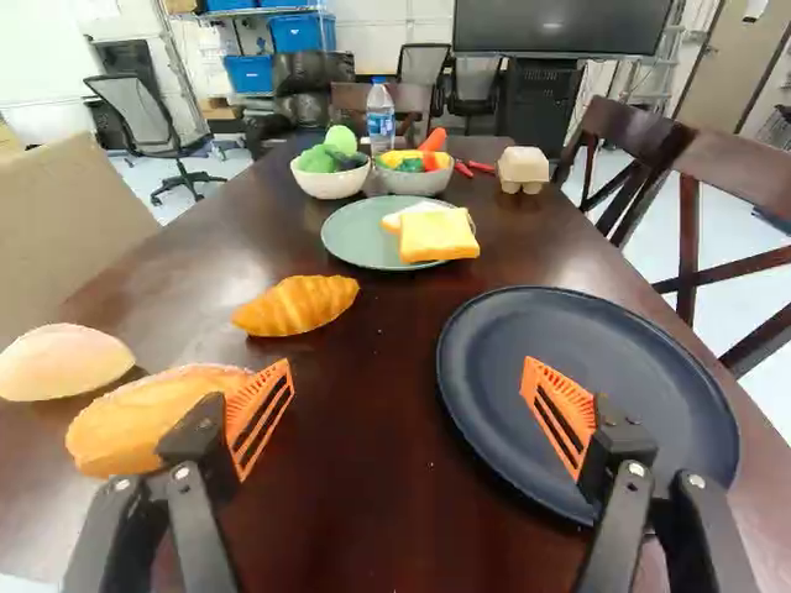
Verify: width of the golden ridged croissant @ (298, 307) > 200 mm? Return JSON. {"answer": false}
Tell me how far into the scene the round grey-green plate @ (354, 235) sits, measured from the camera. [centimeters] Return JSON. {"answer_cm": 49.8}
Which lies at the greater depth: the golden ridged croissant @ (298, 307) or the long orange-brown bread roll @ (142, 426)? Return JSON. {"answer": "golden ridged croissant"}
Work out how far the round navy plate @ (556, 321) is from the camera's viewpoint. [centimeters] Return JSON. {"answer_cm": 34.1}
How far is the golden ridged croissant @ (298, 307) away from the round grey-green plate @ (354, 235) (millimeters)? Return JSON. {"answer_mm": 216}
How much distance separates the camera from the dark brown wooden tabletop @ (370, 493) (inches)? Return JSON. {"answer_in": 8.3}
